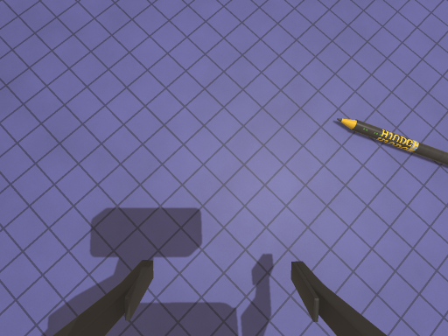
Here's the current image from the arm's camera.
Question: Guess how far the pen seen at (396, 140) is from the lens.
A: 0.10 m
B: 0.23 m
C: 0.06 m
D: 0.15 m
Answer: D

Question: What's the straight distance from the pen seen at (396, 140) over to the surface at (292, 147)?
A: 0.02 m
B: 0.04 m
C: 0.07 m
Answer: C

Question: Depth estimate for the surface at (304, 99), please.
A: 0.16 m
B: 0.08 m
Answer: A

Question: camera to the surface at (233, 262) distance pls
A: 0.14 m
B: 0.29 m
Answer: A

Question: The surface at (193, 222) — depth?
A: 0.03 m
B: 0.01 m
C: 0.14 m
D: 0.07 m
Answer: C

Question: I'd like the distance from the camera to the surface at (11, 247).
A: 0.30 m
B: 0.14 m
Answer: B

